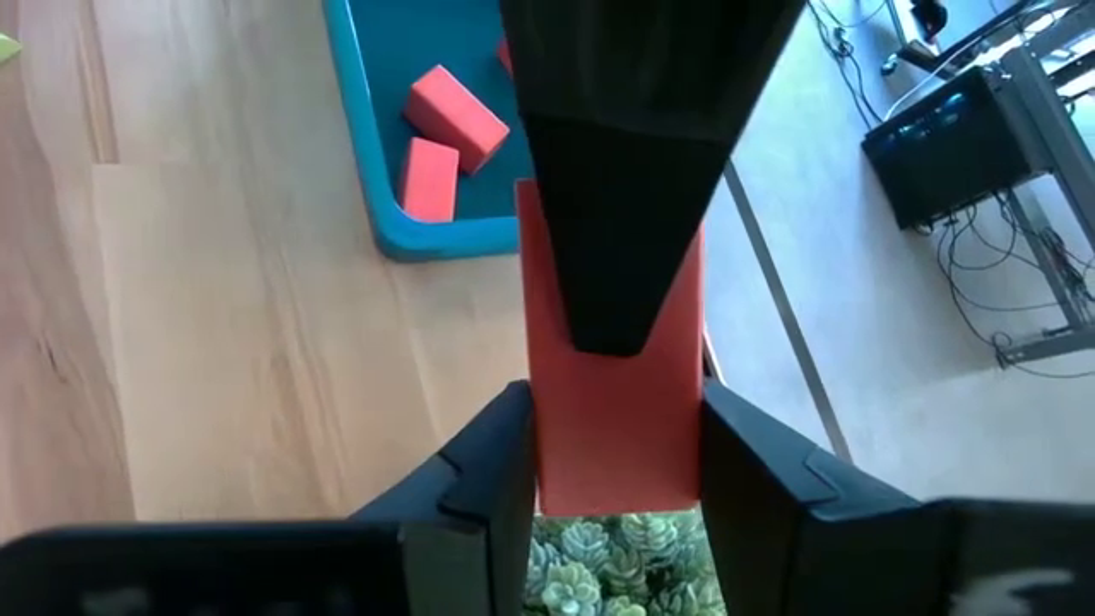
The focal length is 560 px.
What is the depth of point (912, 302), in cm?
228.2
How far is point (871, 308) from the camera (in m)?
2.124
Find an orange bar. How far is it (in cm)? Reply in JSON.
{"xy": [428, 187], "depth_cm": 32.3}
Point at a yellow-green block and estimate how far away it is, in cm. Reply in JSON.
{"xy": [9, 45], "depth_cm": 27.0}
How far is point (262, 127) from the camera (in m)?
0.320
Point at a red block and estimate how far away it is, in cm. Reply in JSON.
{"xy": [447, 112], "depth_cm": 34.4}
